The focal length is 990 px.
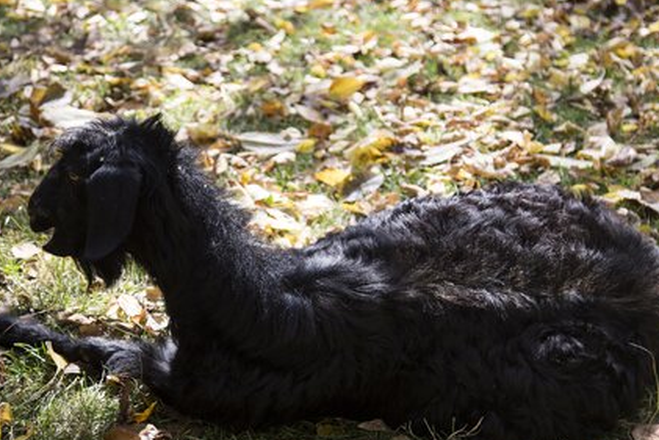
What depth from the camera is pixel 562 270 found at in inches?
148

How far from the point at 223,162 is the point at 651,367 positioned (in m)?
2.77

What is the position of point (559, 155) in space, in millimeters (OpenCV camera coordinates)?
(1300, -362, 5610)

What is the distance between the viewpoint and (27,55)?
21.6ft

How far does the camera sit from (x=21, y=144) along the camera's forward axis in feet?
18.6

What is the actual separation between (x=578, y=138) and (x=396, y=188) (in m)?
1.21

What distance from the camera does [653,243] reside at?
13.7 feet

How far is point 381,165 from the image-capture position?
18.3 ft

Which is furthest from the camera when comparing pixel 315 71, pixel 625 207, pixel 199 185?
pixel 315 71

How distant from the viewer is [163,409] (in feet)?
12.7

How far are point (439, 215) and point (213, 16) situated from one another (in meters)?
3.77

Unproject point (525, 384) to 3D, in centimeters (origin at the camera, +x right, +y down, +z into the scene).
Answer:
(70, 59, 352)

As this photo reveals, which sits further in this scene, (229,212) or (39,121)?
(39,121)

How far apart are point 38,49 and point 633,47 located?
4.03m

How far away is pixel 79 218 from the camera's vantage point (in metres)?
3.55

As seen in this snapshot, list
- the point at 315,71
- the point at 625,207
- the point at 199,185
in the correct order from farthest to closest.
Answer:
the point at 315,71 → the point at 625,207 → the point at 199,185

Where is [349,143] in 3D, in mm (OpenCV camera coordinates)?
(118, -444, 5774)

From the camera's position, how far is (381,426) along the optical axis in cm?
375

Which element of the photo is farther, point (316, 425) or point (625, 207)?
point (625, 207)

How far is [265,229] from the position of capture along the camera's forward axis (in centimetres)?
491

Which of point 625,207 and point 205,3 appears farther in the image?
point 205,3

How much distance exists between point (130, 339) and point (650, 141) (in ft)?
10.5

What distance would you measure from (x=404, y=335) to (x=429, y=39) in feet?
12.9
